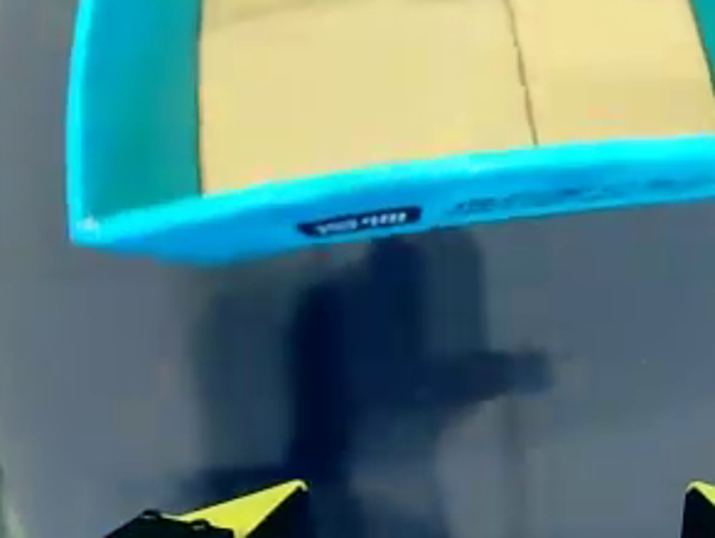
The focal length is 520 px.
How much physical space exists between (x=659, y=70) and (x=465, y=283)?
0.666ft

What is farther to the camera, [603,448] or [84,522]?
[84,522]

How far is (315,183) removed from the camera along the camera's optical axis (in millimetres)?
174

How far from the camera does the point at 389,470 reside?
309 millimetres

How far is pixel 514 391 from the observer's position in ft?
0.99

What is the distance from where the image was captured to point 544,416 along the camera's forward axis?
0.986ft

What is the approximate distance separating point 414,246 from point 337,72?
122mm

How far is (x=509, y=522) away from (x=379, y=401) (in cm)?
11.8

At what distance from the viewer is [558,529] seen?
0.973 feet

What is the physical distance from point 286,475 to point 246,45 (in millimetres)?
279

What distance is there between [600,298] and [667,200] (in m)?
0.08

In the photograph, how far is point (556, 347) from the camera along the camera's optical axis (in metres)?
0.30

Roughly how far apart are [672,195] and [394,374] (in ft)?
0.67

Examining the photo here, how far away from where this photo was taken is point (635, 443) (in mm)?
294

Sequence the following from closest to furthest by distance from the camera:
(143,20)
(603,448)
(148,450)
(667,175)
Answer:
1. (667,175)
2. (143,20)
3. (603,448)
4. (148,450)

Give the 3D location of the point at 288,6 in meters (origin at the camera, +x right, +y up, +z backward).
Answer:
(-0.057, 0.176, -0.323)

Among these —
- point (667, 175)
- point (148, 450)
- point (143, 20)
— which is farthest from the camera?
point (148, 450)

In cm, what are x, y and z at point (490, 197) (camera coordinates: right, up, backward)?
(5.8, 3.2, -22.4)

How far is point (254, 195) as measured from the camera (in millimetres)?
176

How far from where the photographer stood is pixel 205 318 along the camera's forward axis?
1.056 feet

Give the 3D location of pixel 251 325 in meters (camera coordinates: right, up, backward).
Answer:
(-0.067, -0.034, -0.319)

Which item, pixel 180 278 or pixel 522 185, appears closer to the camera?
pixel 522 185

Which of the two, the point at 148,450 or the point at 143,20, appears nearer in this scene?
the point at 143,20
